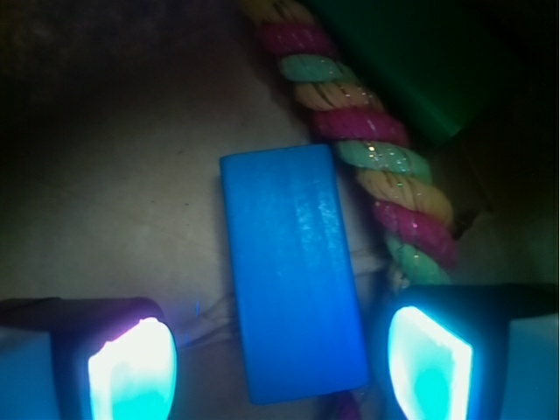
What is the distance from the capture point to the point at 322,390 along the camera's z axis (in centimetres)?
6.9

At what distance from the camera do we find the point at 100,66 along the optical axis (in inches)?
3.66

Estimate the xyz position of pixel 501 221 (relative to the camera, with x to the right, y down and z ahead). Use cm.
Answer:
(7.9, 0.3, 9.2)

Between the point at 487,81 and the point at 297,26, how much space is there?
2.20 inches

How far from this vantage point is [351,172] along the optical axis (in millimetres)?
92

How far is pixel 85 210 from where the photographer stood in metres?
0.088

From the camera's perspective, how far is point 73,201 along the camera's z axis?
88mm

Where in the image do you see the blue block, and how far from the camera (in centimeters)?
(294,276), 7.3 centimeters

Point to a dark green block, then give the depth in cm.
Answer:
[412,62], 7.6 cm

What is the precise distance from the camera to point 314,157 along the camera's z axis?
7.7 cm

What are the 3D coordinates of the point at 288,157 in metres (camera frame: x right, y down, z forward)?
(0.006, -0.015, 0.077)

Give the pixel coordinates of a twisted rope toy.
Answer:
(367, 157)

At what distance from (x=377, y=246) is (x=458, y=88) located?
0.165 feet

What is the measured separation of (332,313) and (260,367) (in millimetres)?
22

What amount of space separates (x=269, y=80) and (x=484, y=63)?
6.6cm

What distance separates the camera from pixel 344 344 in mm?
71

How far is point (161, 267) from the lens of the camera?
8.9 centimetres
